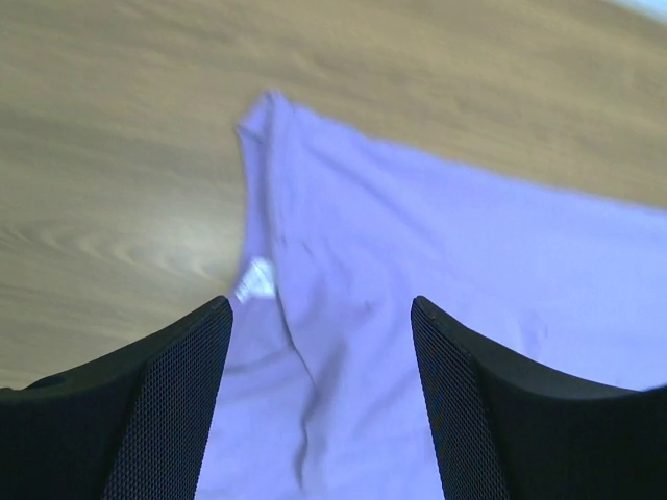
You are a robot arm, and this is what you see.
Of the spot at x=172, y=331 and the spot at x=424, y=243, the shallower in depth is the spot at x=172, y=331.
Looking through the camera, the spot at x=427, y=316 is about 13 cm away.
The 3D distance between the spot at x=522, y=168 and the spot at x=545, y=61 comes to 10 cm.
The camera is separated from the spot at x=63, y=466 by 6 cm.
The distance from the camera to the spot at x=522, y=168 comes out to 33 cm.
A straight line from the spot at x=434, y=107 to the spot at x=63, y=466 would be 32 cm long.
